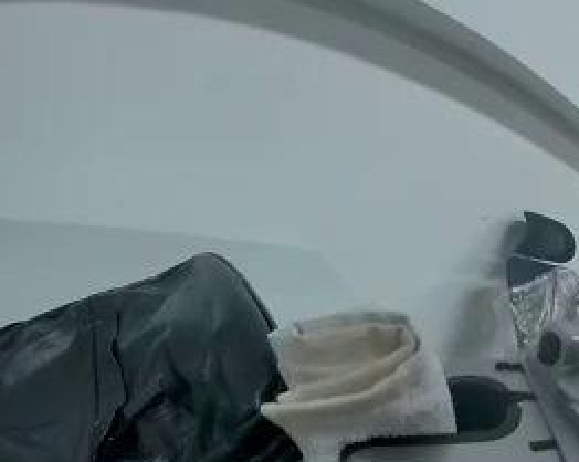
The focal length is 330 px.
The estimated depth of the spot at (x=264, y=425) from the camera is 17.3 cm.
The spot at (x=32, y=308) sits 42.5 cm from the camera.
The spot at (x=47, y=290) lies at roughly 48.3 cm from the camera.
